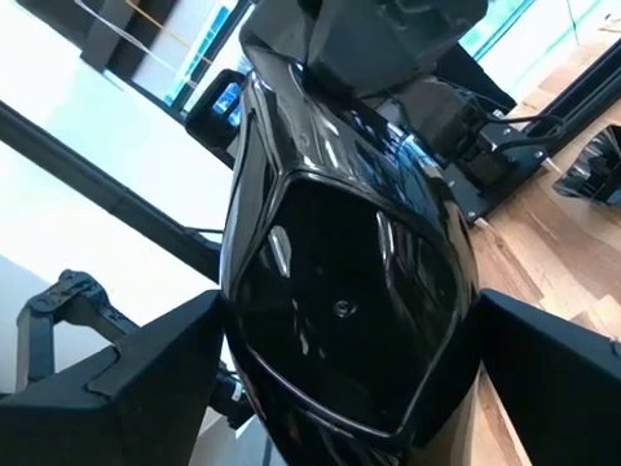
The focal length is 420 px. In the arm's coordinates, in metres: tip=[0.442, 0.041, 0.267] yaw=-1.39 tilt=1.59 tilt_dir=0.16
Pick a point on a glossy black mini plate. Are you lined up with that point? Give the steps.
Glossy black mini plate: at (340, 259)
Spot straight below the gripper: (356, 304)
Gap right in the image: about 0.011 m, after correcting for the viewing angle (in raw pixels, the point is left of the landing spot)
Gap up in the image: about -0.015 m, after correcting for the viewing angle (in raw pixels, the point is above the landing spot)
Image right, in the arm's axes = (cos(yaw), sin(yaw)) = (cos(-1.39), sin(-1.39)) = (0.180, -0.984)
Image up, in the arm's axes = (-sin(yaw), cos(yaw)) = (0.984, 0.180)
Move = gap right * image right + gap up * image up = 0.011 * (0.180, -0.984) + (-0.015) * (0.984, 0.180) = (-0.013, -0.014) m
New position = tip + move = (0.442, 0.041) + (-0.013, -0.014) = (0.429, 0.027) m
Length of the move = sqrt((-0.013)^2 + (-0.014)^2) = 0.019 m
Lined up (within 0.02 m)? 0.019 < 0.02, so yes
